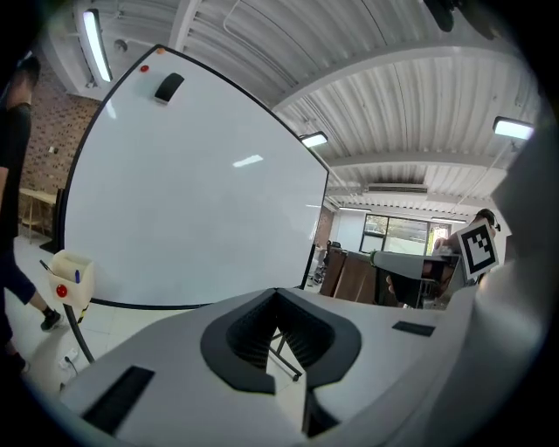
What's the depth of the surface at <200, 254> in this frame, in feet? Return JSON.
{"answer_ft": 1.4}
i need the depth for the surface at <386, 221>
[feet] Return JSON.
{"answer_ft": 13.3}
Which of these is closer to the viewer: the surface at <329, 155> or the surface at <365, 201>? Return JSON.
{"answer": "surface at <329, 155>"}
Tell which is farther away: the surface at <367, 215> or the surface at <370, 151>. Return JSON.
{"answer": "surface at <367, 215>"}
what is distance of the surface at <327, 127> to the camera
[feet] Return JSON.
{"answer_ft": 6.1}
How much distance lies between the surface at <329, 155> and the surface at <365, 201>, point to point, in feet? Return JSON.
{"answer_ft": 9.2}
